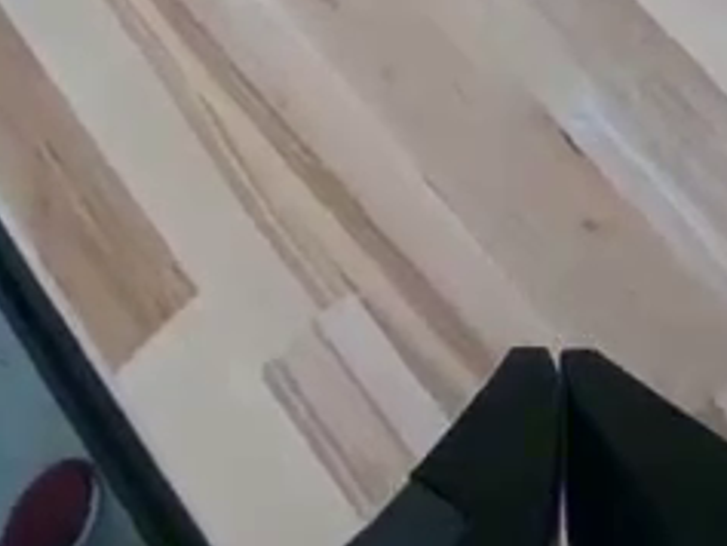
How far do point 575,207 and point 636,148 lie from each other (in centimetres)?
2.6

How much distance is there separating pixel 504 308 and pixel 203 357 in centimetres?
11.1

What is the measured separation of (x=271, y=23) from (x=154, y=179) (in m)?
0.071

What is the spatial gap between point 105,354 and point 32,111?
0.099 metres

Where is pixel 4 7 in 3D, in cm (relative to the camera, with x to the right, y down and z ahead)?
(-13.9, -10.5, 40.2)

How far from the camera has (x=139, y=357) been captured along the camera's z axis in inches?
14.51

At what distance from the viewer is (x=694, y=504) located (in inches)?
2.69

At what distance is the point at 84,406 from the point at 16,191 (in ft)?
0.285

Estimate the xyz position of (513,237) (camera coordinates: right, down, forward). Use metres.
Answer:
(0.048, -0.011, 0.313)

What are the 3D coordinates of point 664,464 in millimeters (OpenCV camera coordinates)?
(23, 15, 75)

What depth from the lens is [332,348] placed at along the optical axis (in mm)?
338

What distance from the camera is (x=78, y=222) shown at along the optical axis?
15.06 inches

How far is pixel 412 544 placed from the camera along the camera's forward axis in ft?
0.211

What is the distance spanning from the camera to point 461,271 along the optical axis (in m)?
0.320

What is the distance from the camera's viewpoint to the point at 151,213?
37.0cm

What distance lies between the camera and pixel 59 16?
1.283 ft

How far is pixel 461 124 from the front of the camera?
1.058 feet

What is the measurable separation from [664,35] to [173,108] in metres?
0.177
